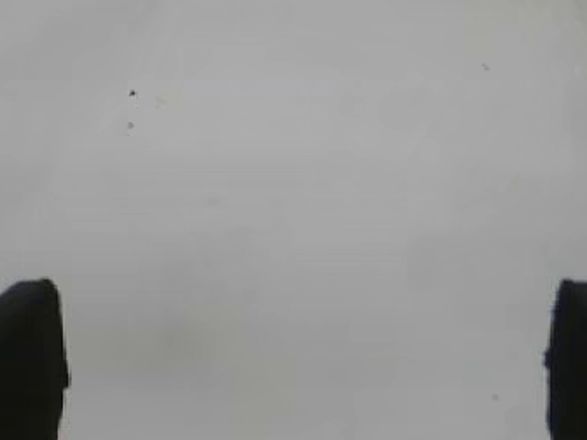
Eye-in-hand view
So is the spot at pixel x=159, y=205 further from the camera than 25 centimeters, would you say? yep
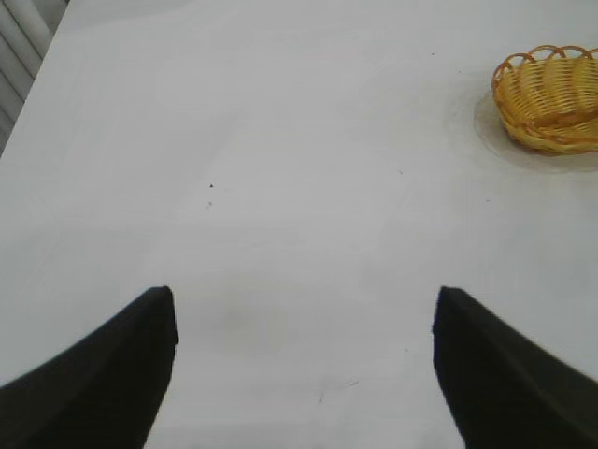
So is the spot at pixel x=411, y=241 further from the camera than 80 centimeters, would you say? nope
